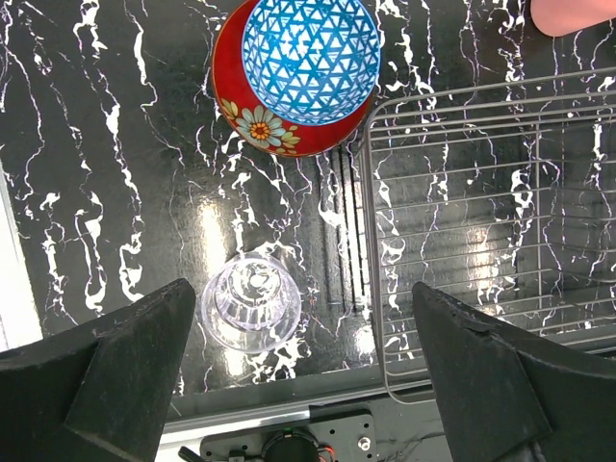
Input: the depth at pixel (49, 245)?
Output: 375 mm.
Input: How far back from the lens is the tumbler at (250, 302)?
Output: 401 mm.
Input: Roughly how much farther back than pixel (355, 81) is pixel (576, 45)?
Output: 58 mm.
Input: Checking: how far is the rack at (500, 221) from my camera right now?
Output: 423 mm.
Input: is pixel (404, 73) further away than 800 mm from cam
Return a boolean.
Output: False
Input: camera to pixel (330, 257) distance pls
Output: 408 mm.
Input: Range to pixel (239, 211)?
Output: 391 mm.
